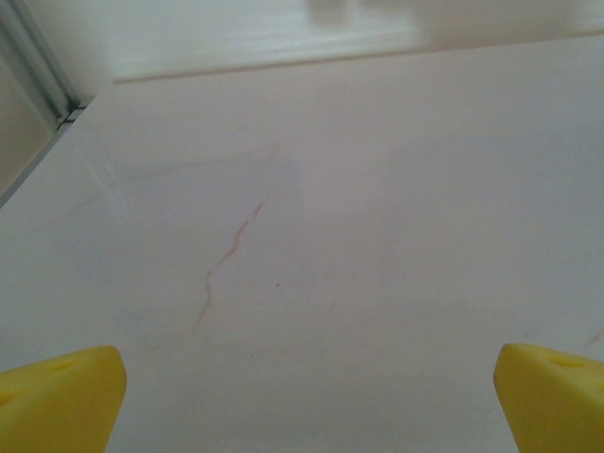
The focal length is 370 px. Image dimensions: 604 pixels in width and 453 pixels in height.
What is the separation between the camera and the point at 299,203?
25.0 centimetres

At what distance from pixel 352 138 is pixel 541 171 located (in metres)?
0.134

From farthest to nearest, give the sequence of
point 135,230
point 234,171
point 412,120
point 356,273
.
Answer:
1. point 412,120
2. point 234,171
3. point 135,230
4. point 356,273

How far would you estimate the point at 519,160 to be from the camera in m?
0.256

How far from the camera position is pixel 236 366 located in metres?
0.176

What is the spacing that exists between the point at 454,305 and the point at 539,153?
14.8 centimetres

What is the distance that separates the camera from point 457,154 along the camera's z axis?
0.268 meters

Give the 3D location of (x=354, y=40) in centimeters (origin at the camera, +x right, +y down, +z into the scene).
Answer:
(5.6, -20.1, 39.8)

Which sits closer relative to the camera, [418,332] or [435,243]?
[418,332]

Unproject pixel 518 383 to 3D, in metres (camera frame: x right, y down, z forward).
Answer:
(0.049, 0.036, 0.084)

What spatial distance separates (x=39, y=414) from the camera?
67mm

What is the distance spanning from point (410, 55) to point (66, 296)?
1.244 feet

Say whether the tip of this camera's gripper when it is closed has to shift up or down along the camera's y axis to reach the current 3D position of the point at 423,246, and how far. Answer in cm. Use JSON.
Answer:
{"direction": "up", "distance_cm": 2.3}

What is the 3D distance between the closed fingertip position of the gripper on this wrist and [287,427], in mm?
79

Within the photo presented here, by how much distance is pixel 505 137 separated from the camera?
0.276 metres

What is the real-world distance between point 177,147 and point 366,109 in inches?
6.57

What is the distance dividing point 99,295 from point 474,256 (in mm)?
215

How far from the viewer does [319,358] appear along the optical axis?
0.174 metres

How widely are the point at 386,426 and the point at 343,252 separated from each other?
0.094 m

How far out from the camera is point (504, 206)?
0.228 meters

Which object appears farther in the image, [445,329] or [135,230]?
[135,230]

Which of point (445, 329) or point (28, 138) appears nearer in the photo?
point (445, 329)

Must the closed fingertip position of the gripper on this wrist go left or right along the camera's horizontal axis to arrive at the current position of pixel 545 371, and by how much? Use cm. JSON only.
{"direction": "right", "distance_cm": 4.8}

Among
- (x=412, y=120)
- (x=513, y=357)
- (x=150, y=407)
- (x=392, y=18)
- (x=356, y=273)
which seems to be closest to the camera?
(x=513, y=357)

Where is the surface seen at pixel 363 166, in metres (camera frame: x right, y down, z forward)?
(0.045, -0.043, 0.270)

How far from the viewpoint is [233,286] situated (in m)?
0.209

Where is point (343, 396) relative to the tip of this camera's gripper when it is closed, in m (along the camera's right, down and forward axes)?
(0.016, 0.039, 0.067)
